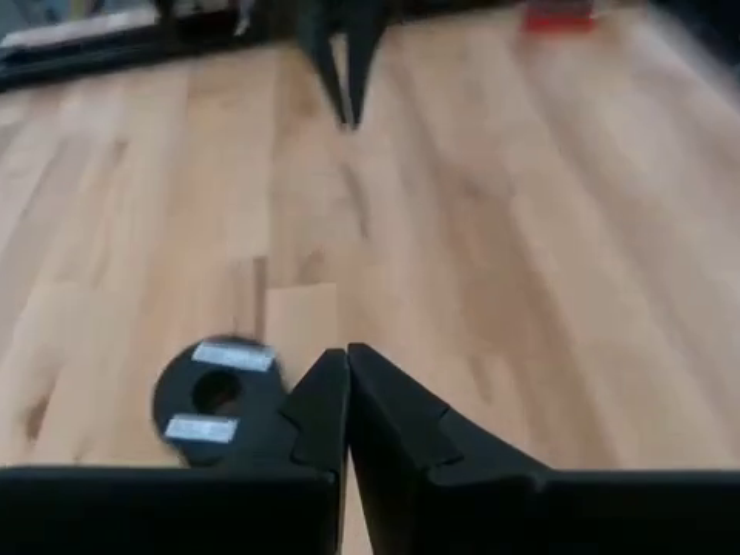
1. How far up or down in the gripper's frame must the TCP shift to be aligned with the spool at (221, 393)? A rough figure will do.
9 centimeters down
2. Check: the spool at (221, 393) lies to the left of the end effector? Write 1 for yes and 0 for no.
1
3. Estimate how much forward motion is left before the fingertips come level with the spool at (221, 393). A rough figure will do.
approximately 13 centimeters
